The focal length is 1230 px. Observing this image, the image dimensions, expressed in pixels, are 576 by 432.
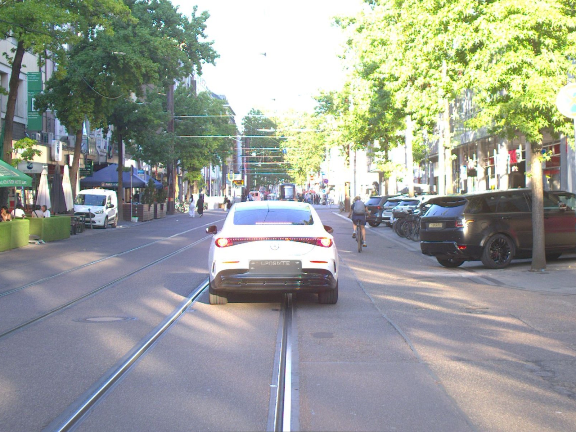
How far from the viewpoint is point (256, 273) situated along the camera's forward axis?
1622cm

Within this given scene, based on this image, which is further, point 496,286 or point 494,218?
point 494,218

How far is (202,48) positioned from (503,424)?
4847 cm

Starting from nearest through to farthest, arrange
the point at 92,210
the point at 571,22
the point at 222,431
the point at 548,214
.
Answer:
1. the point at 222,431
2. the point at 571,22
3. the point at 548,214
4. the point at 92,210

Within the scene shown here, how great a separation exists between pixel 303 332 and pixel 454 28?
44.9 feet

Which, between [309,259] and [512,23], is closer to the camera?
[309,259]

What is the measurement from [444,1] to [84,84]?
1166 inches

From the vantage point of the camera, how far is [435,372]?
10969 millimetres

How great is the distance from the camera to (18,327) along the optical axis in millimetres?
14937

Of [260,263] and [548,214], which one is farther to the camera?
[548,214]

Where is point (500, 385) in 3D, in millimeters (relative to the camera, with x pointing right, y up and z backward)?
(1759, -1389, -10176)

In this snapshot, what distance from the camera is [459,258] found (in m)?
27.2

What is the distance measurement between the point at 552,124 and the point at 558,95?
799mm

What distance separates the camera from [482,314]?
1669 cm

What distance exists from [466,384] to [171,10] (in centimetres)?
4576

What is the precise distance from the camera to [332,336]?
1350 centimetres

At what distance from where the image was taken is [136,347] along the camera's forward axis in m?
12.6

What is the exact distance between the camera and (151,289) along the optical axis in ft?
66.8

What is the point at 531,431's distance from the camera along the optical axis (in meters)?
8.19

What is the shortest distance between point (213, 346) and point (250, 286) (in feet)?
12.0

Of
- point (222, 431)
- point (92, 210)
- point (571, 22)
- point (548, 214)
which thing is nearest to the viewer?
point (222, 431)

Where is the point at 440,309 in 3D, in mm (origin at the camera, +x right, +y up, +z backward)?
(2125, -1292, -17235)

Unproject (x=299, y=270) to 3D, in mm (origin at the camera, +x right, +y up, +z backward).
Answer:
(152, -720, -16460)
